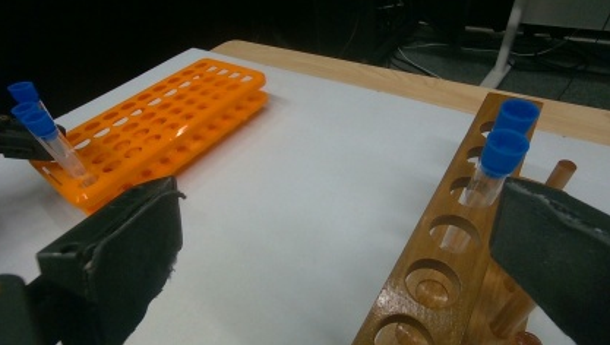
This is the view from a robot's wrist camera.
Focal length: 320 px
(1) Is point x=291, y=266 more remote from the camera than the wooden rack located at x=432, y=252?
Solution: Yes
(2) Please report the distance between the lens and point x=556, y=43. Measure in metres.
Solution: 1.638 m
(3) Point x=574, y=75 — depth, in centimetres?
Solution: 145.9 cm
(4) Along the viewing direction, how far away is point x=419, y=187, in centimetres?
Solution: 28.6 cm
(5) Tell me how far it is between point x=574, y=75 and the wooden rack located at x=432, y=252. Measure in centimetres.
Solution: 183.0 cm
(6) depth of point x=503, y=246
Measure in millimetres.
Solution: 82 mm
